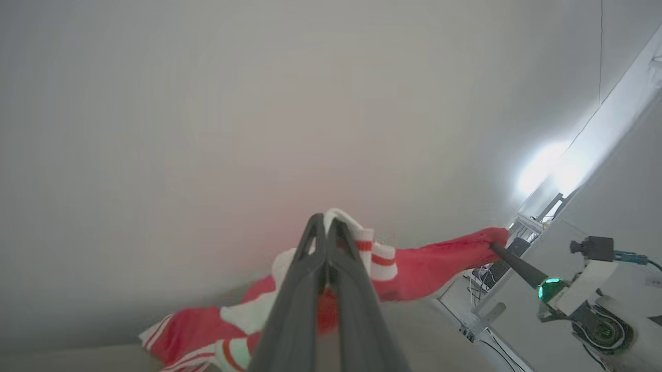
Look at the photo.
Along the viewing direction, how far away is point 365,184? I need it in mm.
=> 396
